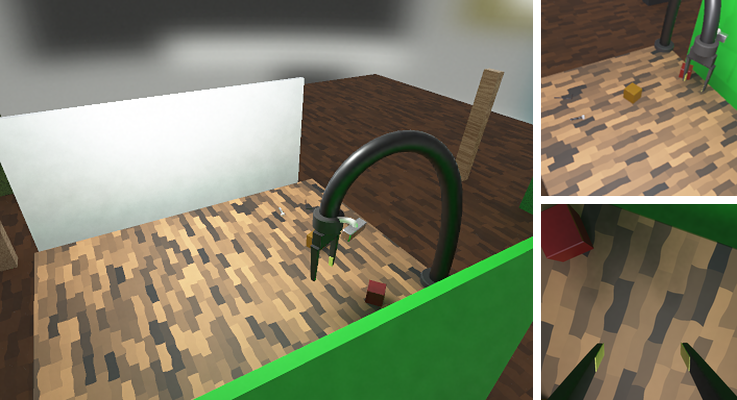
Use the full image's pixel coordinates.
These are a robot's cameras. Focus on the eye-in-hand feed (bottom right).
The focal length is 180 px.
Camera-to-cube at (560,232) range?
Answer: ~7.7 in
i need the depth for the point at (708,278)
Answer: ~9.7 in
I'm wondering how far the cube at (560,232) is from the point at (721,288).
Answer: ~8.3 in
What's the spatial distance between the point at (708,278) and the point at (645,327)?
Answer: ~4.3 in
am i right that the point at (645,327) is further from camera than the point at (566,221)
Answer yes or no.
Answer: yes
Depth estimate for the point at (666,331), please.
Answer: ~10.1 in
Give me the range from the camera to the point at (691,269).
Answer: ~9.6 in
